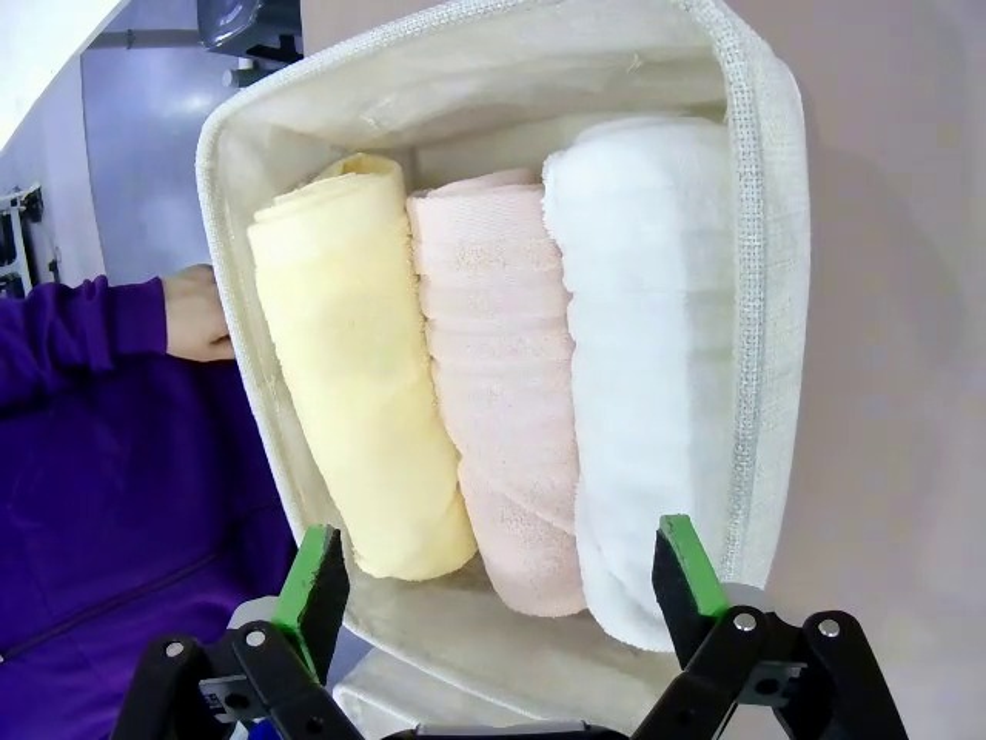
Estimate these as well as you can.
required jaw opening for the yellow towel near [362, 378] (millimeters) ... 67
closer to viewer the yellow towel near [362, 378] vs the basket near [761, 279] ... basket
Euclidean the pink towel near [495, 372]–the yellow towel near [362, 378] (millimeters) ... 59
